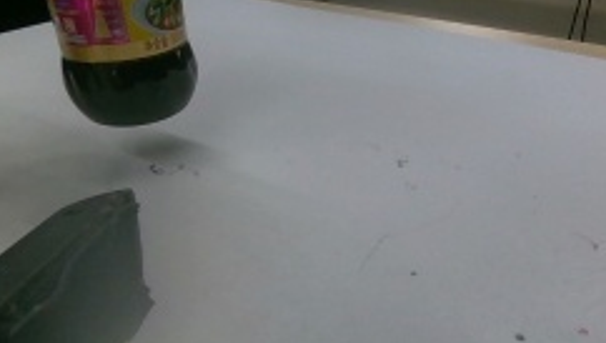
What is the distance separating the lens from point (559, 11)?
141.6 cm

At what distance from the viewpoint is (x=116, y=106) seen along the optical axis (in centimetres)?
27.5

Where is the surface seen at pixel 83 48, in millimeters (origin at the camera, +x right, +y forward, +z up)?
(-102, 263, 58)

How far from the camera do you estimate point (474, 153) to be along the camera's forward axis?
11.61 inches

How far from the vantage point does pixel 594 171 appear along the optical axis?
0.273 meters

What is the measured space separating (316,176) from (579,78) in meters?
0.226

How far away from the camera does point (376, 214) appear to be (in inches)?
9.90

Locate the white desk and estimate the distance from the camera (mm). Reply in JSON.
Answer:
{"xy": [411, 186], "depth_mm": 270}

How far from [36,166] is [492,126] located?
0.264 metres

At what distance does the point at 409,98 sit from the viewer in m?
0.366

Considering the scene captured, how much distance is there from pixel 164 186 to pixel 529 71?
280 millimetres

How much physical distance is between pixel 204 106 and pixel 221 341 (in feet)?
0.700

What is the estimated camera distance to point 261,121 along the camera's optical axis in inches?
13.67

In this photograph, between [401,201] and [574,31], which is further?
[574,31]

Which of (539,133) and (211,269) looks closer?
(211,269)

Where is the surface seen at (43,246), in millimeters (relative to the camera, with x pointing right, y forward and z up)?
(-35, 76, -10)

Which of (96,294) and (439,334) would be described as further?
(439,334)

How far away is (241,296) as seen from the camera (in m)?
0.209
